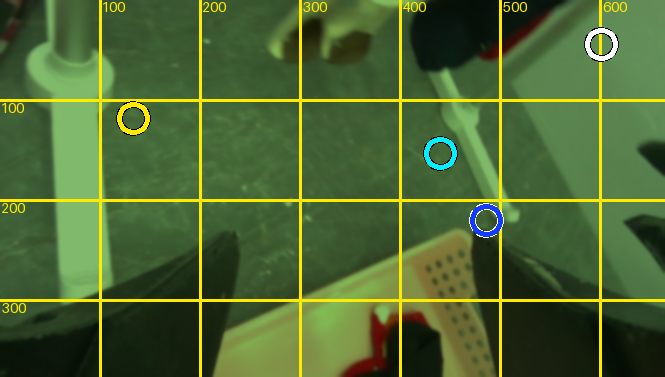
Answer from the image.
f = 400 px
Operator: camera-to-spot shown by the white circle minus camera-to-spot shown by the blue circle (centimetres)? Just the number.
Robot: 15.3
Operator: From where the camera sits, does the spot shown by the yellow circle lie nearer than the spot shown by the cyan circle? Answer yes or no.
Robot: yes
